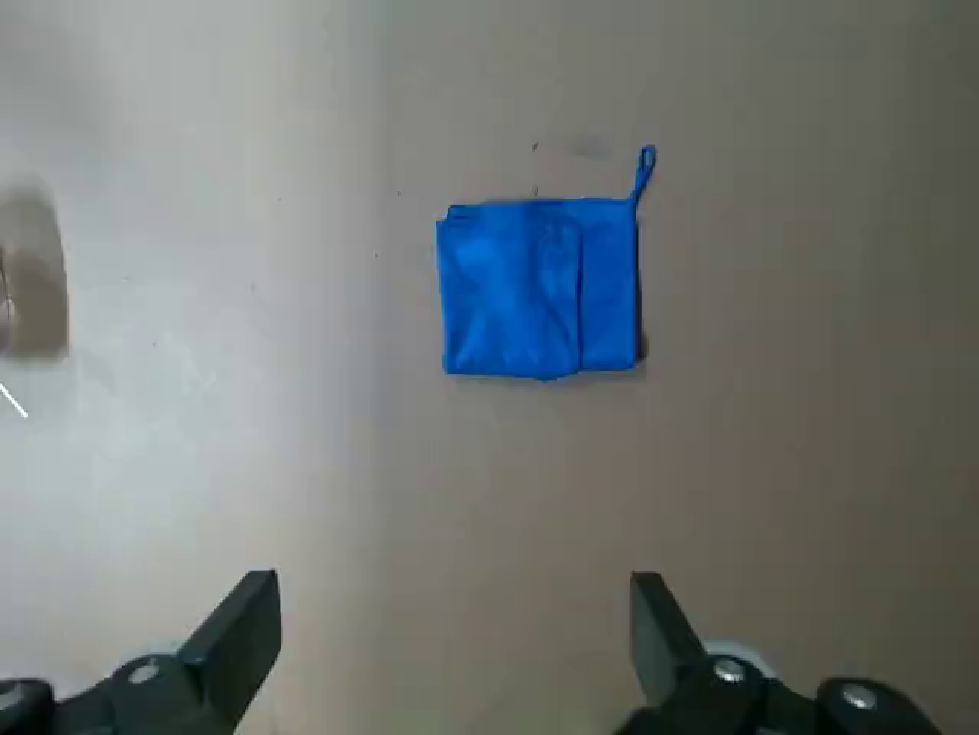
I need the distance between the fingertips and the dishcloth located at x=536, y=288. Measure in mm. around 374 millimeters
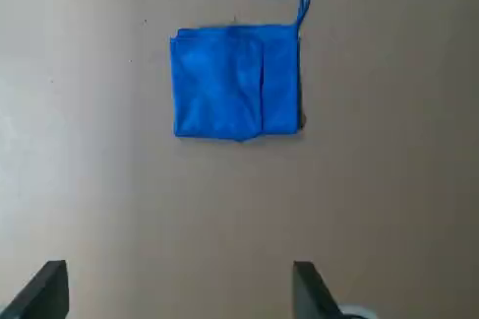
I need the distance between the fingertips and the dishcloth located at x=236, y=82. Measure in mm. around 376 millimeters
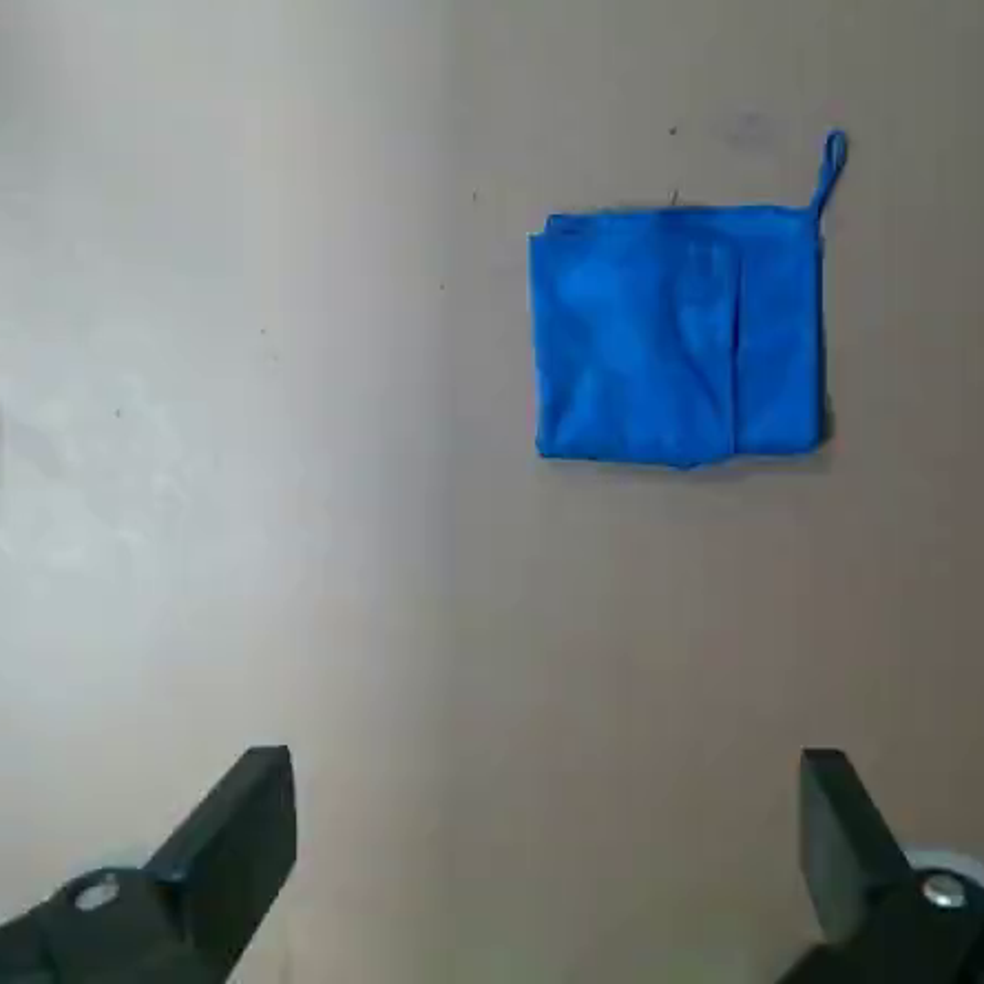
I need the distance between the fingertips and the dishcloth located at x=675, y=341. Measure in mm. around 374 millimeters
